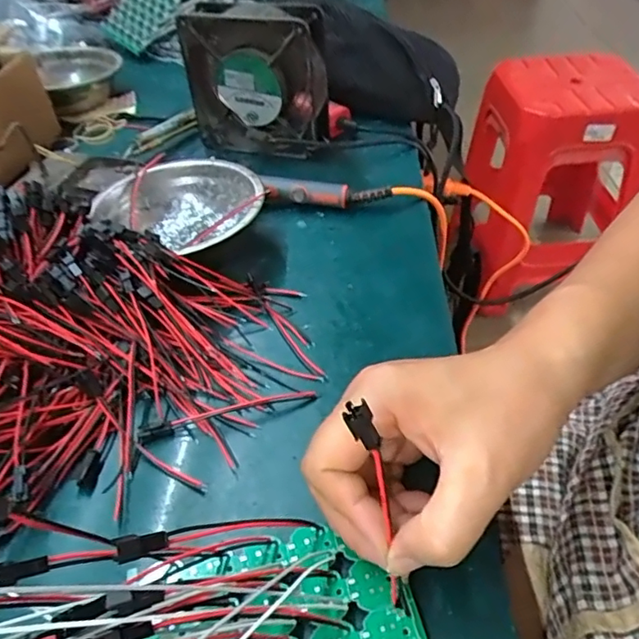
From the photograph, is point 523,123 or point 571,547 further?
point 523,123

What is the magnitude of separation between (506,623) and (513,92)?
1147 mm

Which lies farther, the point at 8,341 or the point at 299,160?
the point at 299,160

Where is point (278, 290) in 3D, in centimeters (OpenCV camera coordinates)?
(-2.9, -2.0, 39.4)

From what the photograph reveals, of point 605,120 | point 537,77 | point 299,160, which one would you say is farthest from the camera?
point 537,77

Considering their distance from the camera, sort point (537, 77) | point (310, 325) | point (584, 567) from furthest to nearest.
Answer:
point (537, 77) > point (310, 325) > point (584, 567)

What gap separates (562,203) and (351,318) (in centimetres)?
133.5

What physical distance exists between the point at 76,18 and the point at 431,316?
0.664 meters

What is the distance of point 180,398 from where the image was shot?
0.328 meters

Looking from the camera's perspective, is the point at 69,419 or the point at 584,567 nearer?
the point at 584,567

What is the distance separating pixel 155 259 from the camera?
0.347m

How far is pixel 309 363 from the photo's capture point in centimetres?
34.4

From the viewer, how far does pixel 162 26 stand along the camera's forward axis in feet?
2.387

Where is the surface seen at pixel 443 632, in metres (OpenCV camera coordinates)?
(0.052, 0.131, 0.236)

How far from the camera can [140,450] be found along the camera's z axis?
0.304 m

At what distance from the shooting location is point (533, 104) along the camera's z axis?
1.121m

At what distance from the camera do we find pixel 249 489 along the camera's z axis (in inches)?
11.40

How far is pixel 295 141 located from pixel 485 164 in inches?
40.38

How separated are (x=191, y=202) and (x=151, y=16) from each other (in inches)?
16.56

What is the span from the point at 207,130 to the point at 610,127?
2.889 feet

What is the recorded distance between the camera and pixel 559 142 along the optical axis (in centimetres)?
109.3

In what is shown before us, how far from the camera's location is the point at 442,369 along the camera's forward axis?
237mm

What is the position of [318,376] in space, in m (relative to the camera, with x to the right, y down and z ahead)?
(-0.001, 0.034, 0.337)
